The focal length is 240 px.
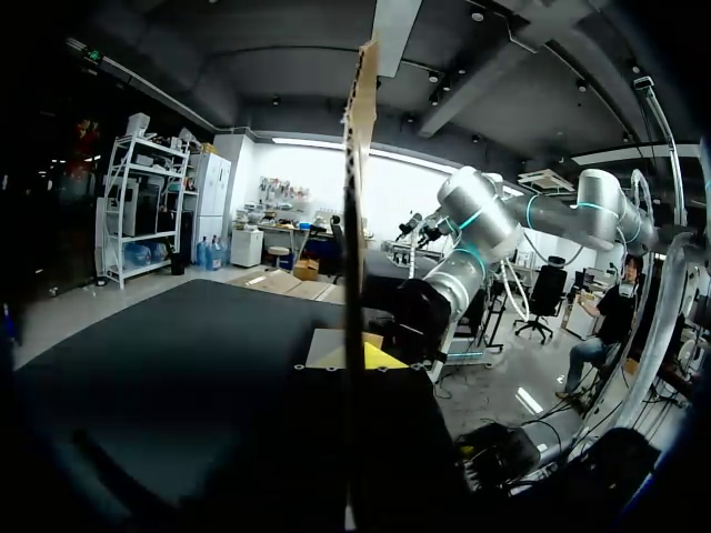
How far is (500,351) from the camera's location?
2.041 m

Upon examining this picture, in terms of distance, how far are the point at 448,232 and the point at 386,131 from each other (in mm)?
3642

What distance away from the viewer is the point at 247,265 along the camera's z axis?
358.3 centimetres

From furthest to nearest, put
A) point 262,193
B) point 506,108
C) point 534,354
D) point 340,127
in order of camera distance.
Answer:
point 262,193 > point 340,127 > point 506,108 > point 534,354

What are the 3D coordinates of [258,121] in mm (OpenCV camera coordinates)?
(-2100, -2936, 4008)

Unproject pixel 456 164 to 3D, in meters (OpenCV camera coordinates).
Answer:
(2.068, -2.015, 4.350)

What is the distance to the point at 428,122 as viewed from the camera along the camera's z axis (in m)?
3.344

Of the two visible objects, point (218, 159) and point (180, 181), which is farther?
point (218, 159)

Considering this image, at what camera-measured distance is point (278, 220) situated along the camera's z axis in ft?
15.370

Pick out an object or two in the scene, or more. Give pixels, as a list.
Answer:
- black table (168, 368)
- box (358, 167)

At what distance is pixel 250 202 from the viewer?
4.612 metres

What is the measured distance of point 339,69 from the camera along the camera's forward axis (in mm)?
2635

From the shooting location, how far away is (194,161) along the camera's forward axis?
303.4cm

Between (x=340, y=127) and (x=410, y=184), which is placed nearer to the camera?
(x=340, y=127)

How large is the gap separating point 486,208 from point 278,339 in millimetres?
472

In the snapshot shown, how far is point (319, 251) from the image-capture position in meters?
4.236

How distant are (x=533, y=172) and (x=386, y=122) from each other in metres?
3.180

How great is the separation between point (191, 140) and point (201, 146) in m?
0.280
